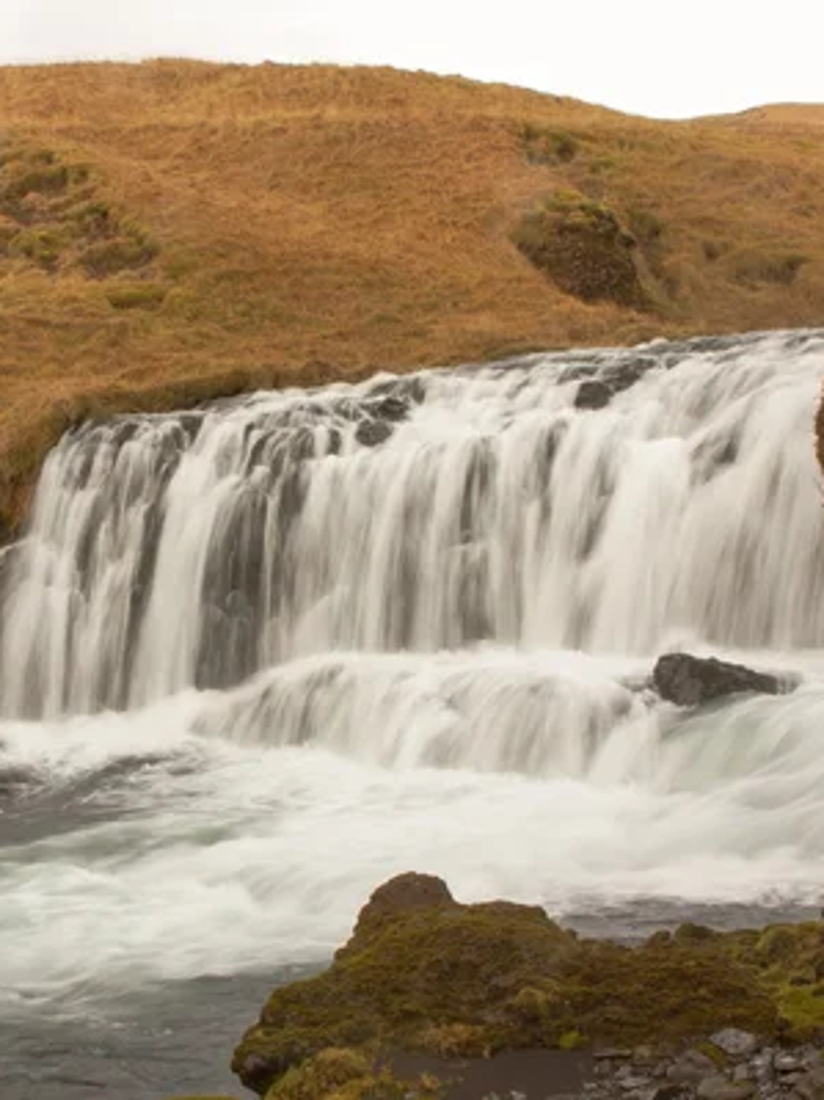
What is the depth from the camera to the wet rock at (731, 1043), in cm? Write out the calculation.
Edges: (711, 1035), (757, 1050)
Real span across the line of sight ~ 25.7 cm
Span in the image = sqrt((757 - 711)**2 + (1050 - 1035)**2) = 48 px
Focal length ~ 1630 px
Distance from the camera = focal length * real span / span in the image = 1630 * 25.7 / 48 = 872.7 cm
